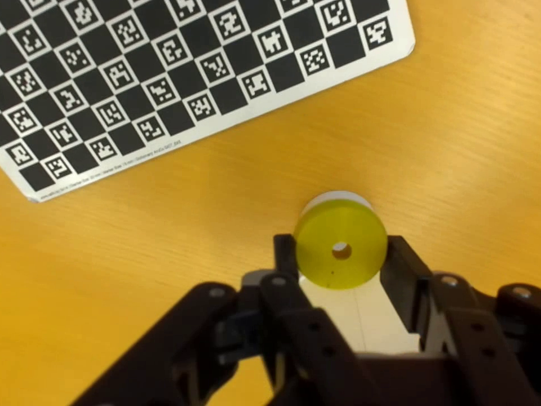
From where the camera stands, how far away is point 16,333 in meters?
0.401

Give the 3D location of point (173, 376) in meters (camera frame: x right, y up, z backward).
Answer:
(-0.021, -0.037, -0.088)

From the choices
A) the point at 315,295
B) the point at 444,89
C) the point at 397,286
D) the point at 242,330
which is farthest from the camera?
the point at 315,295

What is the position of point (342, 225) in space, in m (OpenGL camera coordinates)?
(0.027, -0.009, -0.156)

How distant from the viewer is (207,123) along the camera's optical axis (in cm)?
28.4

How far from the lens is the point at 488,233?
0.320 metres

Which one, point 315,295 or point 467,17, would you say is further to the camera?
point 315,295

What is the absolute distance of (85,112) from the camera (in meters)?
0.282

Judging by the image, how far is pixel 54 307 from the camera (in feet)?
1.252

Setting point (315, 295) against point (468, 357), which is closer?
point (468, 357)

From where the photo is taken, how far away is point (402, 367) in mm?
93

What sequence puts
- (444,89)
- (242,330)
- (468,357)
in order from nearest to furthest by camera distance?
(468,357) → (242,330) → (444,89)

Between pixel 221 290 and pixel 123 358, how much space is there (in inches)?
1.33

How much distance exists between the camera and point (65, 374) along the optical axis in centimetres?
42.5

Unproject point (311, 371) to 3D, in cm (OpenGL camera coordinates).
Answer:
(0.8, -3.4, -8.2)

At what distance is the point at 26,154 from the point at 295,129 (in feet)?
0.645

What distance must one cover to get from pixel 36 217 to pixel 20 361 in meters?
0.184

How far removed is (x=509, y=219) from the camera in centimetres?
31.3

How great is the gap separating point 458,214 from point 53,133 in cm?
30.2

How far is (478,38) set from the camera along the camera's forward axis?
10.12 inches

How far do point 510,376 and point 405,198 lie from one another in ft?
0.784

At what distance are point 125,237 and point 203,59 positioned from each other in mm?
162

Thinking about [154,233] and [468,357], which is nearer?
[468,357]
